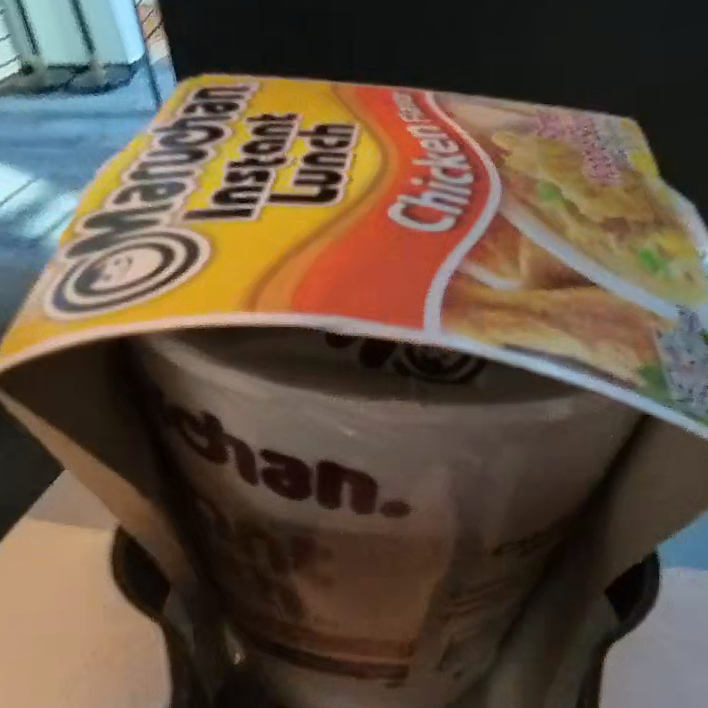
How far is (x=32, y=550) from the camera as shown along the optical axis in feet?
0.304

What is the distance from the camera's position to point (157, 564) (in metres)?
0.098

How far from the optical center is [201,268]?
7.5 cm

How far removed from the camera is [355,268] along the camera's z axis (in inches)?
2.92

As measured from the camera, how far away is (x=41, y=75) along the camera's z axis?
4.432m

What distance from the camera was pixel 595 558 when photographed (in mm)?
95

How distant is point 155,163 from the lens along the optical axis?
0.097 metres
